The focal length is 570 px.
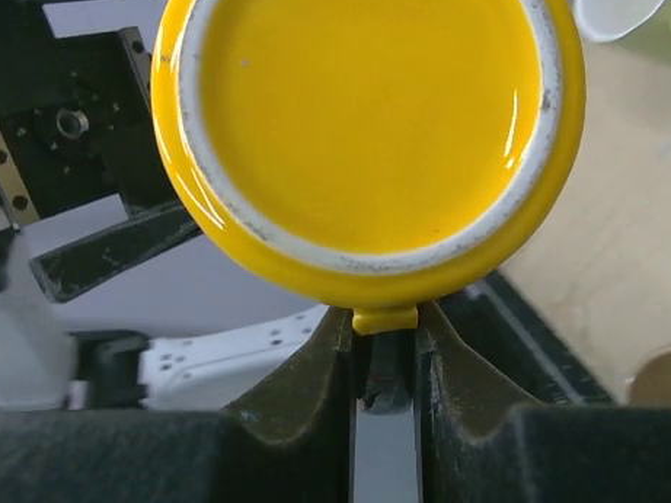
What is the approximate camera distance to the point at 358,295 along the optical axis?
108 millimetres

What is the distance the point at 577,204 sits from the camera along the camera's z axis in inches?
19.36

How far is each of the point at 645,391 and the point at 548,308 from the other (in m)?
0.200

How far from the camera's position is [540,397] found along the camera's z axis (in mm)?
496

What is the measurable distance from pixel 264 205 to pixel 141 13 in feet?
1.989

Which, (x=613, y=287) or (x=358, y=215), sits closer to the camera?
(x=358, y=215)

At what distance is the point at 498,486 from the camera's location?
0.044 metres

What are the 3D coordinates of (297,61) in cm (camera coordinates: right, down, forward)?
(-0.7, -3.6, 10.9)

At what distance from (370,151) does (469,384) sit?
0.157 feet

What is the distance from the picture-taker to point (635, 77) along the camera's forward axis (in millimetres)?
447

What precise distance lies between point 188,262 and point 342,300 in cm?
71.1

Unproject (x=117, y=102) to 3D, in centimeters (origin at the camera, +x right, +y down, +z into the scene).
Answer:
(-10.3, -7.1, 27.9)

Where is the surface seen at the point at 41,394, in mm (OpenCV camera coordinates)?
(-245, 120, 501)

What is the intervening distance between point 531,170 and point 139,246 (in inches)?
7.73

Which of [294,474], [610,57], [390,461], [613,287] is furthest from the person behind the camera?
[390,461]

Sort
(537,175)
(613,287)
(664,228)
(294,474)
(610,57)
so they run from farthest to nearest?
(610,57), (613,287), (664,228), (537,175), (294,474)

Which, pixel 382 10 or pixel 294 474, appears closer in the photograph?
pixel 294 474

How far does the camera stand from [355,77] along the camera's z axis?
4.29 inches

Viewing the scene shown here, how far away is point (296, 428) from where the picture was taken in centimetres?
6.7

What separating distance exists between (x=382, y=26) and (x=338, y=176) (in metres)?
0.030

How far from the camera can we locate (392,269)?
0.105 metres

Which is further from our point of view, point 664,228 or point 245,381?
point 245,381

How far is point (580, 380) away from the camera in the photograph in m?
0.461
